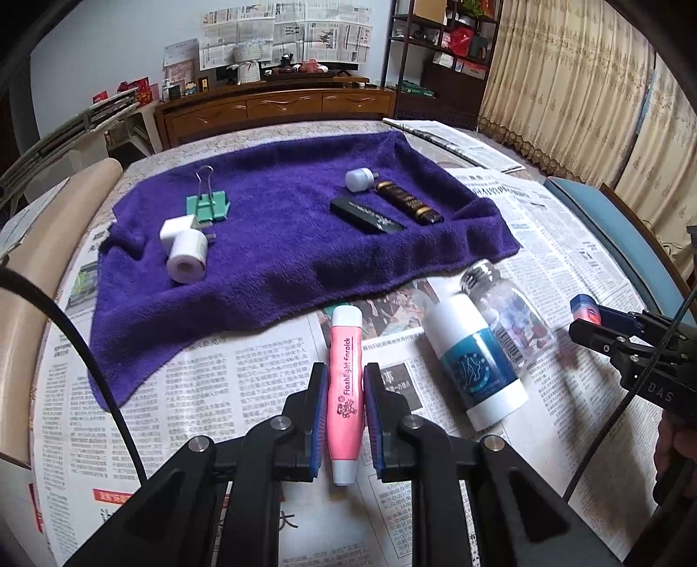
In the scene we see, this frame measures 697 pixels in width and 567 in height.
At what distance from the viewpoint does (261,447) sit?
6.3cm

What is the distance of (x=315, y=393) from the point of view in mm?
94

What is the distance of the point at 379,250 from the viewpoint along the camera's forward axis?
0.17 metres

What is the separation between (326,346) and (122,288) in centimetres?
15.3

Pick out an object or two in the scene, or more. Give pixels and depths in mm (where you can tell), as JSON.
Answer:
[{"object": "black stick", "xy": [367, 216], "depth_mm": 219}, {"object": "pink tube", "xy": [346, 384], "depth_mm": 113}, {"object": "clear pill bottle", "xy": [508, 310]}, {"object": "white tape roll", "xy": [186, 257], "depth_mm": 160}, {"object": "brown tube", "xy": [408, 202], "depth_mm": 242}, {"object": "white plug", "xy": [360, 179], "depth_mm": 247}]

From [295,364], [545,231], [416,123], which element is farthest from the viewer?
[416,123]

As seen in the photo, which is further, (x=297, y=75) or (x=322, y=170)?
(x=297, y=75)

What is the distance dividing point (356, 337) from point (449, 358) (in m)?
0.05

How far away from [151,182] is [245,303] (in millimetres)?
224

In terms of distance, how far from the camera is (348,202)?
230mm

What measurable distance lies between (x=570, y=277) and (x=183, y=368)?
37.9 centimetres

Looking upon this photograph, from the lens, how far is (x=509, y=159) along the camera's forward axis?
0.45 metres

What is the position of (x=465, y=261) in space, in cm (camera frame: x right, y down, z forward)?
(9.9, -3.5, 20.3)

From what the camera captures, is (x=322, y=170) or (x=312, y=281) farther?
(x=322, y=170)

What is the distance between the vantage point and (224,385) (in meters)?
0.14

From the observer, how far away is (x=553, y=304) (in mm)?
198

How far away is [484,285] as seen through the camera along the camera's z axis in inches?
6.65

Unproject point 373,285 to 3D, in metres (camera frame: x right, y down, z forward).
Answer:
(0.019, -0.013, 0.179)
